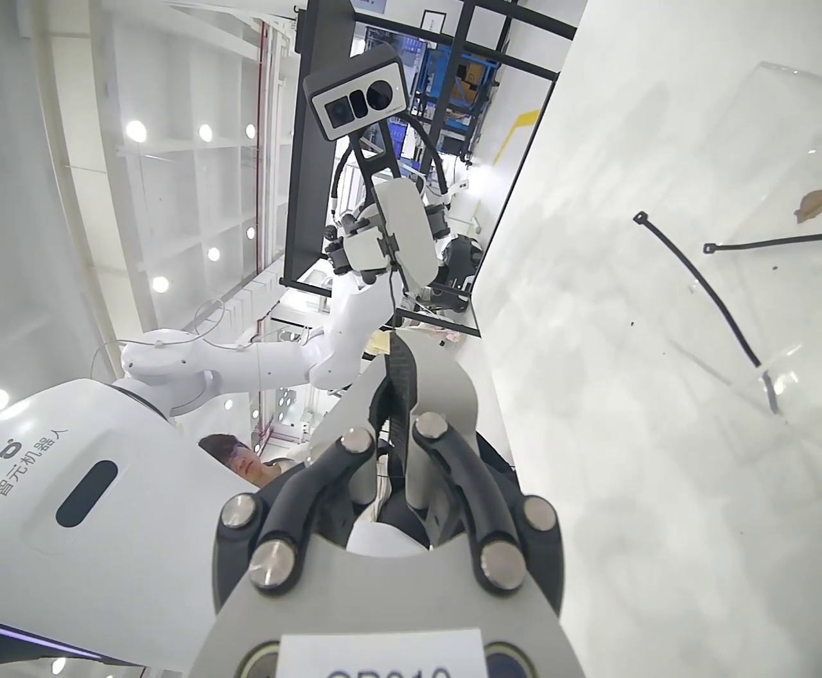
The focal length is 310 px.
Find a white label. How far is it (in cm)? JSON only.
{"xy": [432, 653], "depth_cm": 4.7}
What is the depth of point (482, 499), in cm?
6.8
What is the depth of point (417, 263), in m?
0.179
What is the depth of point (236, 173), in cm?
381.0
